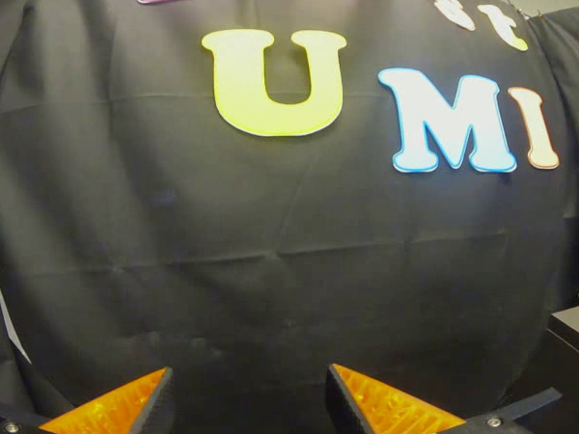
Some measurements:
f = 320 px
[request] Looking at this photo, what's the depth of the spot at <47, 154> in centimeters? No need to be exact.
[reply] About 47 cm from the camera.
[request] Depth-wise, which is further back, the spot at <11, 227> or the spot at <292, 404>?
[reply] My answer is the spot at <292, 404>.
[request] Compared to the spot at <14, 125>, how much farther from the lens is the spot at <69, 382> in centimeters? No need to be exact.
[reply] 7 cm.
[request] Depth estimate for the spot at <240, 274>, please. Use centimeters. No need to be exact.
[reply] Close to 62 cm.
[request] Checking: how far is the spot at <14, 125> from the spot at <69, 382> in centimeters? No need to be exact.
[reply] Just about 66 cm.
